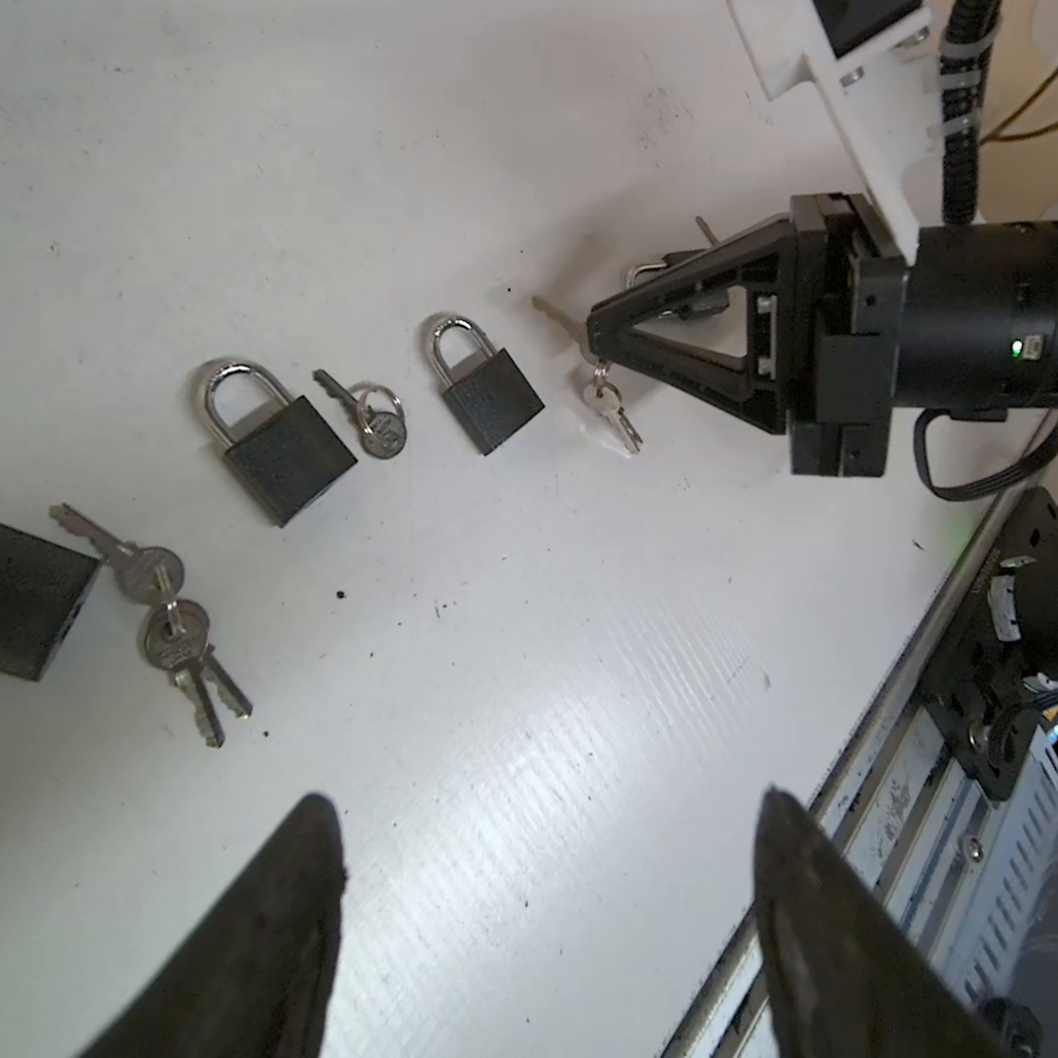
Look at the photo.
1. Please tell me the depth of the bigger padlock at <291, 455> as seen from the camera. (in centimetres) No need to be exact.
Its depth is about 22 centimetres.
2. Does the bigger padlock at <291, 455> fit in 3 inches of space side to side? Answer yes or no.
yes
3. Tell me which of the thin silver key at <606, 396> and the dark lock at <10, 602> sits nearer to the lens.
The dark lock is in front.
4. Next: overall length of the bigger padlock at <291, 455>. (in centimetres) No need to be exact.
Approximately 5 centimetres.
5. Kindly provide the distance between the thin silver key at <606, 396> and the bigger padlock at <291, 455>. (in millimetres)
Around 139 millimetres.
